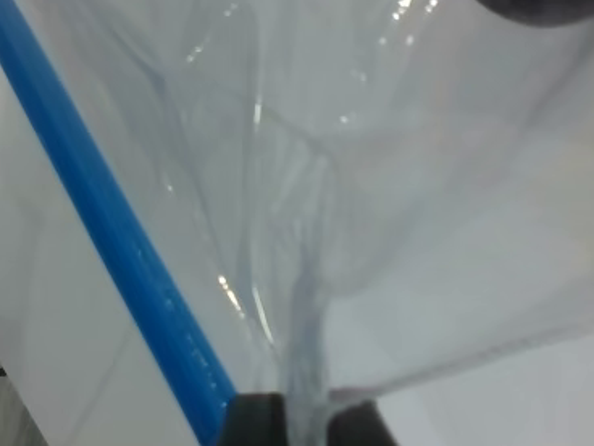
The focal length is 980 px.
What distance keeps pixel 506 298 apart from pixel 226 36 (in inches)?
5.34

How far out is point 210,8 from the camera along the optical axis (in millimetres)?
329

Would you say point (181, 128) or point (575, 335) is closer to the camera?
point (575, 335)

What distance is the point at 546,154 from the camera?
23.0 cm

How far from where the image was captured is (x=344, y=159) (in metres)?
0.28

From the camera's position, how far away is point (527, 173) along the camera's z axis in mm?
234

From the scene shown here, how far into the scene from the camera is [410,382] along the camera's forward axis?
0.865ft

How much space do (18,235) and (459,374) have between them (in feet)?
0.86

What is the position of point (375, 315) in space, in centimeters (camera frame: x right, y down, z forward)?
(2.2, 2.6, 27.2)

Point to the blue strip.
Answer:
(60, 146)

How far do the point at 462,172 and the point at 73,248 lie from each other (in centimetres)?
21.1

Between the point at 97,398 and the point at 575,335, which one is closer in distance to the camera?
the point at 575,335

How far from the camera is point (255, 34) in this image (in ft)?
1.02

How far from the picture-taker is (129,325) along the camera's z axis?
37.4cm

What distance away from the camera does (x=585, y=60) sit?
22.1cm

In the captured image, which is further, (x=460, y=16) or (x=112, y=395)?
(x=112, y=395)

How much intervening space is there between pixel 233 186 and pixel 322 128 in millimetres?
44

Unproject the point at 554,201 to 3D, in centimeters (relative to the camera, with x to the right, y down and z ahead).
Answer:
(5.9, -0.5, 22.9)
